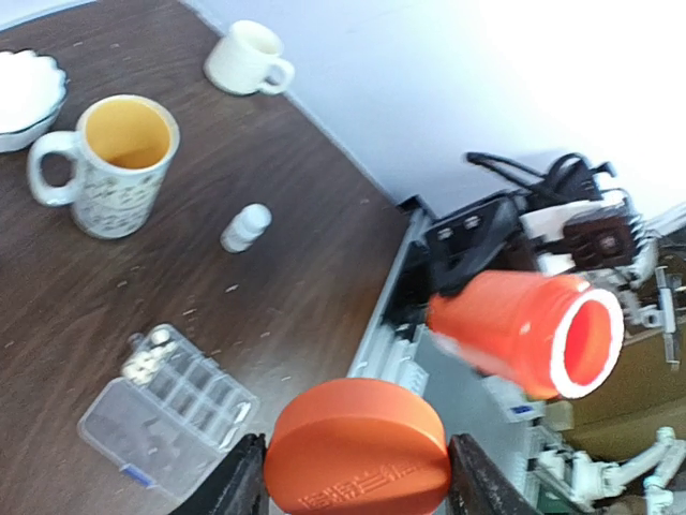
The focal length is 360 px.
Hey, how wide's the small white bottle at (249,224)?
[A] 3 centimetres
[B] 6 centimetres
A
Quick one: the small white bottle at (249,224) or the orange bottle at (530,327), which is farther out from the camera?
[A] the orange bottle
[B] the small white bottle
B
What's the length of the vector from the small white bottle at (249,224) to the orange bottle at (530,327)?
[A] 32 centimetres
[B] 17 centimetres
A
